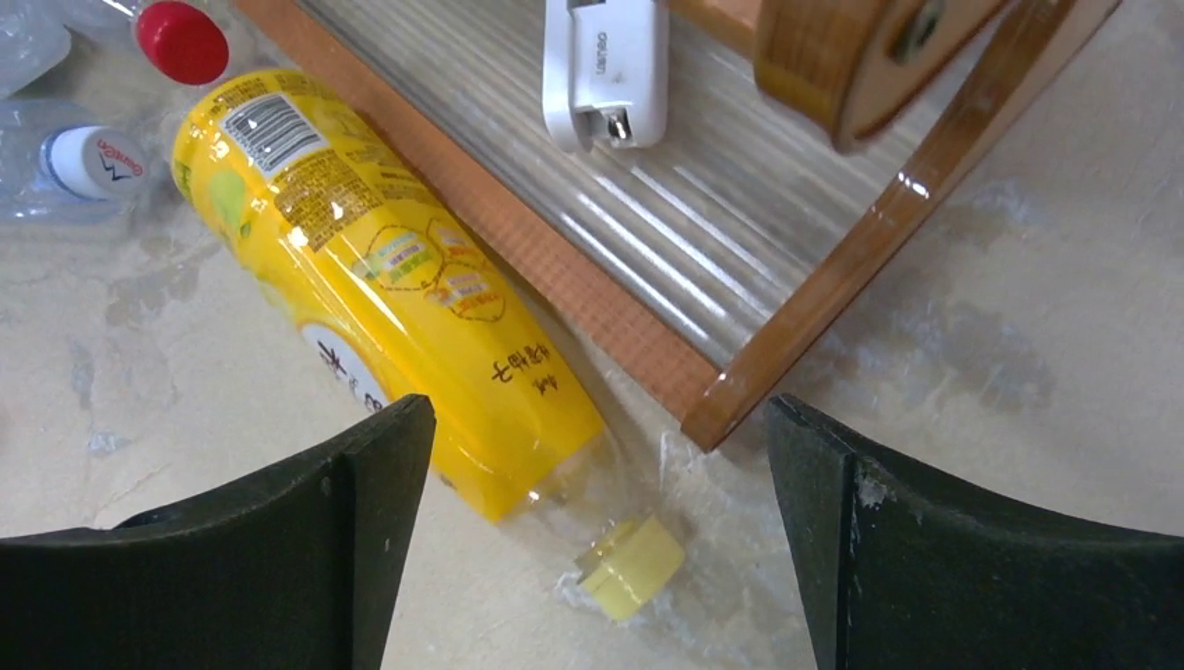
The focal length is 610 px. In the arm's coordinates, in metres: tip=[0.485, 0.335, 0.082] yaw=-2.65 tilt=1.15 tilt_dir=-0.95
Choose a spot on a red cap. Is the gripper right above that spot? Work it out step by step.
Red cap: pixel (179, 34)
Going straight down, the gripper lands at: (651, 430)
Error right in the picture ≈ -0.194 m
Error up in the picture ≈ 0.172 m
Picture right, in the arm's axes = (cos(yaw), sin(yaw)) = (cos(-2.65), sin(-2.65)) = (-0.882, -0.472)
Picture up, in the arm's axes = (-sin(yaw), cos(yaw)) = (0.472, -0.882)
Move = error right × picture right + error up × picture up = -0.194 × (-0.882, -0.472) + 0.172 × (0.472, -0.882) = (0.252, -0.060) m
New position = tip + move = (0.485, 0.335) + (0.252, -0.060) = (0.737, 0.275) m
Length of the move = √(0.252² + (-0.060)²) = 0.259 m
Lined up (within 0.02 m)? 0.259 ≥ 0.02, so no
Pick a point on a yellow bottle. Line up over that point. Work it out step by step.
Yellow bottle: pixel (363, 258)
Going straight down, the gripper lands at: (651, 430)
Error right in the picture ≈ -0.073 m
Error up in the picture ≈ 0.047 m
Picture right, in the arm's axes = (cos(yaw), sin(yaw)) = (cos(-2.65), sin(-2.65)) = (-0.882, -0.472)
Picture up, in the arm's axes = (-sin(yaw), cos(yaw)) = (0.472, -0.882)
Move = error right × picture right + error up × picture up = -0.073 × (-0.882, -0.472) + 0.047 × (0.472, -0.882) = (0.087, -0.007) m
New position = tip + move = (0.485, 0.335) + (0.087, -0.007) = (0.572, 0.328) m
Length of the move = √(0.087² + (-0.007)²) = 0.087 m
Lined up before moving (within 0.02 m)? 0.087 ≥ 0.02, so no
